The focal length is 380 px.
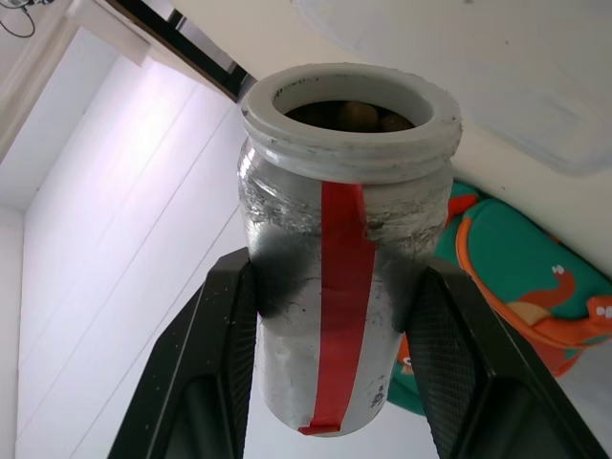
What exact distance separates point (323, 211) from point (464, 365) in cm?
3.6

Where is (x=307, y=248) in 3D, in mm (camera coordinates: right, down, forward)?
(0, 4, 70)

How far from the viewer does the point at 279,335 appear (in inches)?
3.60

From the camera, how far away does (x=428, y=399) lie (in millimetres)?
84

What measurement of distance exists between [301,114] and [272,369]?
2.68 inches

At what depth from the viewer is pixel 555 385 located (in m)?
0.060

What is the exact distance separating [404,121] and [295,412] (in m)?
0.082

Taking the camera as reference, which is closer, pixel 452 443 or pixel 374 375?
pixel 452 443

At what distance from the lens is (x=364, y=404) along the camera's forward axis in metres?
0.104

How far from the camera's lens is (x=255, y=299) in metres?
0.089

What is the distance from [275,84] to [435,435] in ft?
0.262

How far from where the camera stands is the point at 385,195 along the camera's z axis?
0.064 m

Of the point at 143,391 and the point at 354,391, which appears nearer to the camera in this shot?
the point at 143,391

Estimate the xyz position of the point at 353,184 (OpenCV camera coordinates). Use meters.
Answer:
(0.008, -0.007, 0.062)

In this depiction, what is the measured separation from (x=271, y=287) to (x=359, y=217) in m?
0.028

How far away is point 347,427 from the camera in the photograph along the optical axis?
0.109m

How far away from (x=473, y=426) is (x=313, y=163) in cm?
5.3

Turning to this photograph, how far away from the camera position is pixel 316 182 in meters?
0.063

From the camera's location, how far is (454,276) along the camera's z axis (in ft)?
0.258

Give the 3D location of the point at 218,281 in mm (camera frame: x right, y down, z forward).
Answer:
(-18, 11, 77)

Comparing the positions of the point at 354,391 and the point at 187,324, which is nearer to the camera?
the point at 187,324
